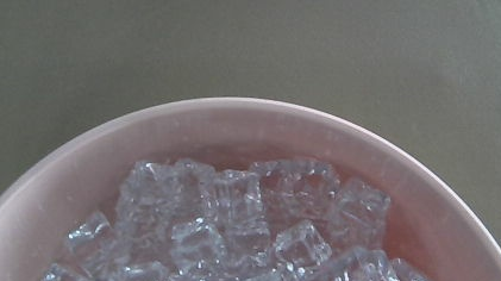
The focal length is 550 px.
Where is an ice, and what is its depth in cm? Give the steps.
Pixel: (302, 249)
Endpoints: (278, 267), (321, 235)
Apparent size = sqrt((321 - 278)^2 + (267 - 235)^2) = 54 px
True size: about 2.2 cm
Distance from the camera = focal length * true size / apparent size = 550 * 2.2 / 54 = 22.4 cm
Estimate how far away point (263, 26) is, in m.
0.284
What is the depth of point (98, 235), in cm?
23.2
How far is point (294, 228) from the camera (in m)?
0.229
